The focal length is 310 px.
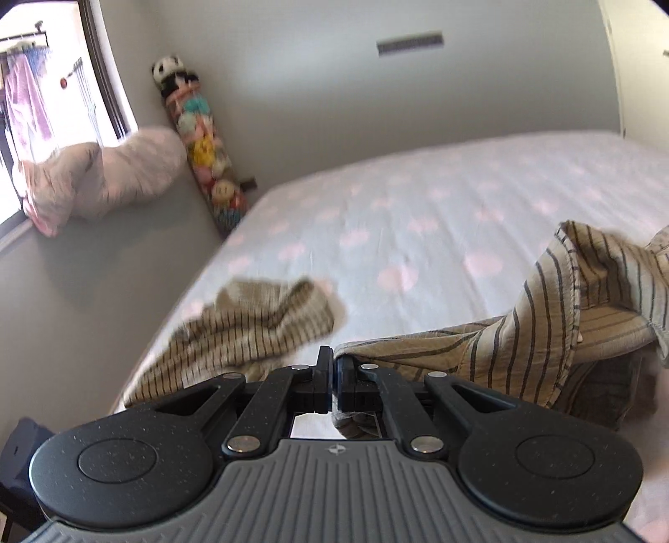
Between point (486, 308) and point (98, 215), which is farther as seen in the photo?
point (98, 215)

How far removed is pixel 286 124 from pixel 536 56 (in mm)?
1804

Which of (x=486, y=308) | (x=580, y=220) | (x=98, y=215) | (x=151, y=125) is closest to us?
(x=486, y=308)

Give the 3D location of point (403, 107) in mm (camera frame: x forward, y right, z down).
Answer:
(1733, 426, -1089)

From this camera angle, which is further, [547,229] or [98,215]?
[98,215]

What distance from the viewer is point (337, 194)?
956 mm

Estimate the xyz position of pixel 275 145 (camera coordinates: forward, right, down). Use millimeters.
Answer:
(1974, -418, -909)

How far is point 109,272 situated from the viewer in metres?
1.162

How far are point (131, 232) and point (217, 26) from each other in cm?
148.4

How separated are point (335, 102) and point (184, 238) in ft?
4.222

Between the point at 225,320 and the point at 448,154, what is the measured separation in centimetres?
96.0

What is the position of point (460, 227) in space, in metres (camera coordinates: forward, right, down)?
(0.583, 0.248, -0.102)

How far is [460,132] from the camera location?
5.753ft

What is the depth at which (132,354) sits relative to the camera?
121.8cm

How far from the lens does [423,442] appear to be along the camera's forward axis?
0.194ft

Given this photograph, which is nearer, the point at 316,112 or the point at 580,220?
the point at 580,220

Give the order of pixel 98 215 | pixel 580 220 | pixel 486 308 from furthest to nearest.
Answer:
1. pixel 98 215
2. pixel 580 220
3. pixel 486 308

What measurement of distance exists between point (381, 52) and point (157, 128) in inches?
57.16

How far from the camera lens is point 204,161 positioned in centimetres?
184.1

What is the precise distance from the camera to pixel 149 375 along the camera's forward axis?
15.17 inches

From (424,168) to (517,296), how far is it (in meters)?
0.680

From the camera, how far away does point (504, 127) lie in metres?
1.667

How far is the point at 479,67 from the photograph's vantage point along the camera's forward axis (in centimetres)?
148.9
